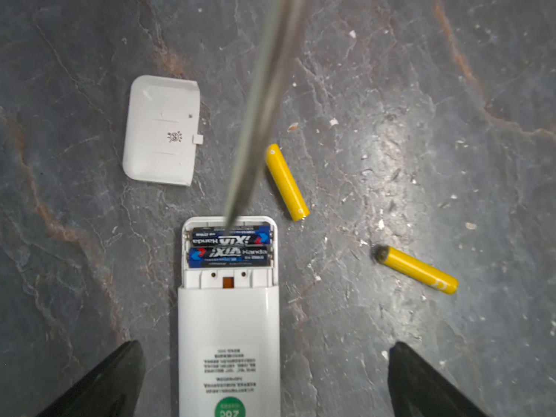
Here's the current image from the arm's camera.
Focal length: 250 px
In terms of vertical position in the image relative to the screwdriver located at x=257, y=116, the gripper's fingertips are further down.
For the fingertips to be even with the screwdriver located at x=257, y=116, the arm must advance 4 in.
